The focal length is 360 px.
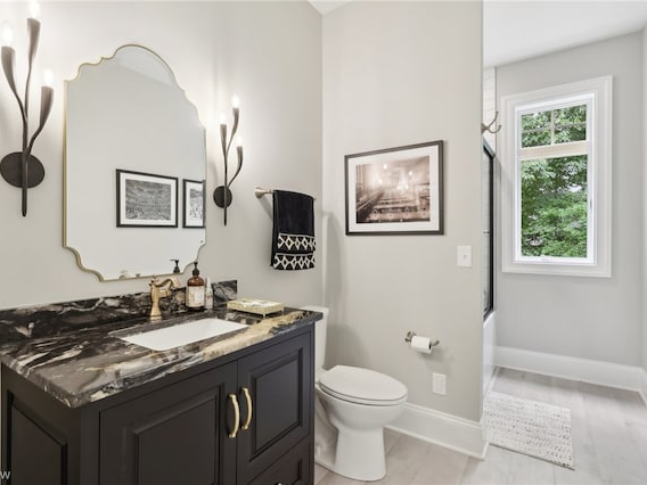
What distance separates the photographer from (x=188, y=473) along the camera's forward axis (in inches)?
40.1

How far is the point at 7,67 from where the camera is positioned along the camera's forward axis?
3.32ft

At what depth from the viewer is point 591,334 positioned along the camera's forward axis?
3.18 meters

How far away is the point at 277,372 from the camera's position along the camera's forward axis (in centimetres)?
137

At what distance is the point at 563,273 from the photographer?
328 cm

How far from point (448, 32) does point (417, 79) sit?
11.4 inches

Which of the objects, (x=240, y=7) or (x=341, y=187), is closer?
(x=240, y=7)

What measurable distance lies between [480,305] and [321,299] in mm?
1050

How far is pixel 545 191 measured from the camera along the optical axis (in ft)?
11.3

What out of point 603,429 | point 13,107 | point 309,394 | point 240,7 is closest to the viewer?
point 13,107

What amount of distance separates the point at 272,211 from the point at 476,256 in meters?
1.19

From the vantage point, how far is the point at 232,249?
189cm

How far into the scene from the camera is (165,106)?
1.56 meters

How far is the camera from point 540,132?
345 centimetres

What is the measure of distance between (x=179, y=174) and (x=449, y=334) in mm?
1721

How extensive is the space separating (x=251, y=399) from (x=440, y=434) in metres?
1.47

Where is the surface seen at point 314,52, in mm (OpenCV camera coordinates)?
(-64, -1330, 2549)

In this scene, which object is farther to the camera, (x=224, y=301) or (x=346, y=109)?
(x=346, y=109)

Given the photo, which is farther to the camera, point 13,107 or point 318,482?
point 318,482

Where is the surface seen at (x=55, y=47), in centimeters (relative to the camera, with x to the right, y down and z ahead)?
(-91, -66, 119)

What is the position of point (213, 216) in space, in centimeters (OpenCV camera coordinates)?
(-55, -13, 178)

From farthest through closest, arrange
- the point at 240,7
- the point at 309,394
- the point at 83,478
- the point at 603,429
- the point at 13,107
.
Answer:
the point at 603,429
the point at 240,7
the point at 309,394
the point at 13,107
the point at 83,478

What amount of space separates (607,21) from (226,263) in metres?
3.31
